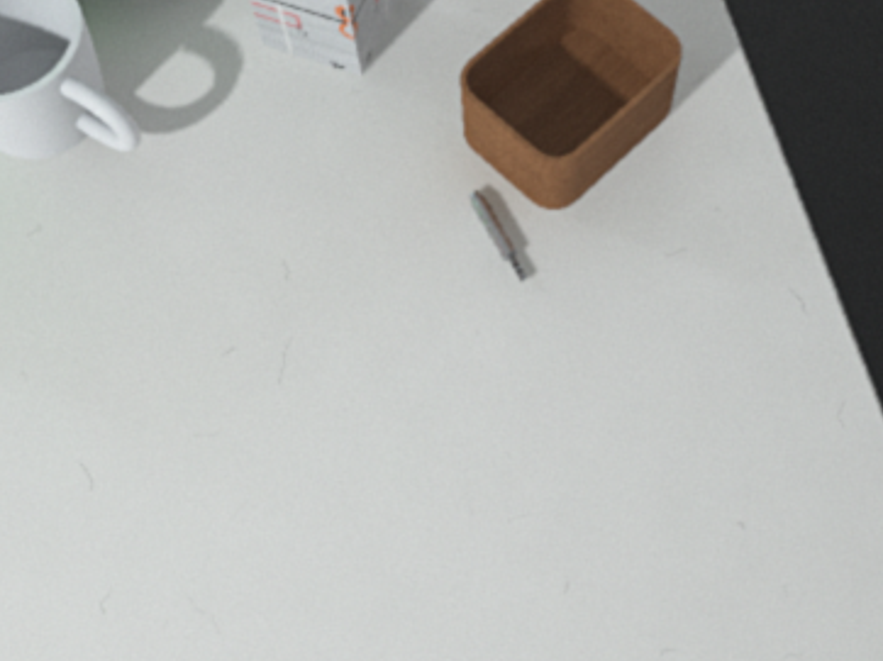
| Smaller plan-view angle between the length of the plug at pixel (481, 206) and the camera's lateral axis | 63° |
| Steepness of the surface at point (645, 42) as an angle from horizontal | 90° |
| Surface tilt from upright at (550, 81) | 90° |
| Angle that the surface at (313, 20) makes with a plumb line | 0° |
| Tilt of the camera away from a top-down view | 22° |
